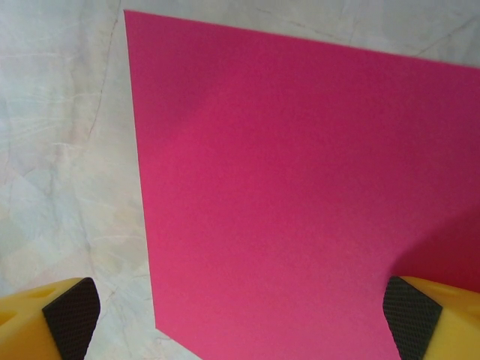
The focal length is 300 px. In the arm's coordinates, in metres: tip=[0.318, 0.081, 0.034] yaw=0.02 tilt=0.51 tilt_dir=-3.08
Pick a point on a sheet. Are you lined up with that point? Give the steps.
Sheet: pixel (300, 194)
Spot straight below the gripper: (271, 248)
Offset right in the picture ≈ 0.010 m
Offset up in the picture ≈ 0.027 m
Picture right, in the arm's axes = (cos(yaw), sin(yaw)) = (cos(0.02), sin(0.02)) = (1.000, 0.020)
Picture up, in the arm's axes = (-sin(yaw), cos(yaw)) = (-0.020, 1.000)
Move = offset right · picture right + offset up · picture up = 0.010 · (1.000, 0.020) + 0.027 · (-0.020, 1.000) = (0.009, 0.027) m
Target = tip + move = (0.318, 0.081) + (0.009, 0.027) = (0.327, 0.108) m
Distance to move = √(0.009² + 0.027²) = 0.028 m
Lined up (within 0.02 m)? 0.028 ≥ 0.02, so no
